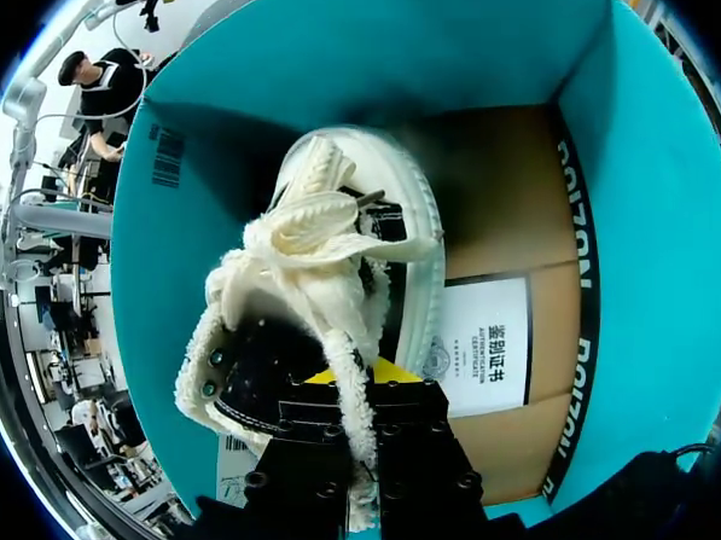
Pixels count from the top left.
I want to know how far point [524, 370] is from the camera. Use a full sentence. The depth of point [524, 370] is 6 inches.
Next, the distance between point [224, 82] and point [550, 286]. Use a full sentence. As the crow flies, point [224, 82] to point [550, 286] is 10 inches.
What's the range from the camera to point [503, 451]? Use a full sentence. The distance from the camera to point [503, 451] comes out to 6 inches.
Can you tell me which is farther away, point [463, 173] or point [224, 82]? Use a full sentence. When point [463, 173] and point [224, 82] are compared by camera distance, the farther is point [463, 173].
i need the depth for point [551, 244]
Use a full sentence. The camera is separated from point [551, 244] by 6 inches.
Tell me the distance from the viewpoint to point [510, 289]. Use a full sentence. Along the camera's viewing axis, point [510, 289] is 7 inches out.
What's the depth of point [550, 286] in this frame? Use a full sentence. The depth of point [550, 286] is 6 inches.
